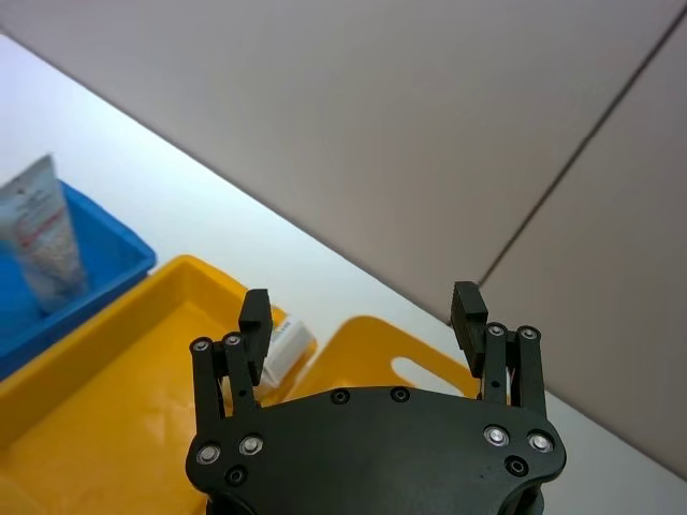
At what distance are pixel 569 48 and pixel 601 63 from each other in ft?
0.082

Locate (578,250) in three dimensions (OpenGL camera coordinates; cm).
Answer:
(21.8, 0.7, -38.6)

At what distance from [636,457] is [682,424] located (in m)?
0.075

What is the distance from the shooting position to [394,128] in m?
0.427

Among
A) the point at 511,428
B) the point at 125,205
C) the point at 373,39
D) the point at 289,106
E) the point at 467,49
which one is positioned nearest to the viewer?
the point at 511,428

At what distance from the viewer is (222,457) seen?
4.17 inches

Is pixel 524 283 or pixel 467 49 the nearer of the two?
pixel 467 49

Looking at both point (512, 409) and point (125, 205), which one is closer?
point (512, 409)

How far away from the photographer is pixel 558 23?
0.995 ft

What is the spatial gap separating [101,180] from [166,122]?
0.133 metres

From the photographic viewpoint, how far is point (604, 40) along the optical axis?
293 mm

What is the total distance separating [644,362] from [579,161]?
0.715ft

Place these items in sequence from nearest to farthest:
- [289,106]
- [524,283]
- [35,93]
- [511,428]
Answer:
[511,428] < [524,283] < [289,106] < [35,93]

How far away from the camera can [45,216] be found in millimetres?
353

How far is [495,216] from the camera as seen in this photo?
0.415m

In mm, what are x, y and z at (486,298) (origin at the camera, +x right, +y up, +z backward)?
(166, -47, -479)

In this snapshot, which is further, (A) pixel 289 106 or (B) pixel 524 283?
(A) pixel 289 106

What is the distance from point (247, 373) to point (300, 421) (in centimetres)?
3.7

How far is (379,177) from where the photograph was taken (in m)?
0.472

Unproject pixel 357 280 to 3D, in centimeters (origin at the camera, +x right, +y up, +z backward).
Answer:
(2.3, -3.0, -55.9)

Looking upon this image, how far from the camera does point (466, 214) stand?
1.419 feet

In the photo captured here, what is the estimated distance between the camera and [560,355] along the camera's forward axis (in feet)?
1.525

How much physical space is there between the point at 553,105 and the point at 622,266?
156mm
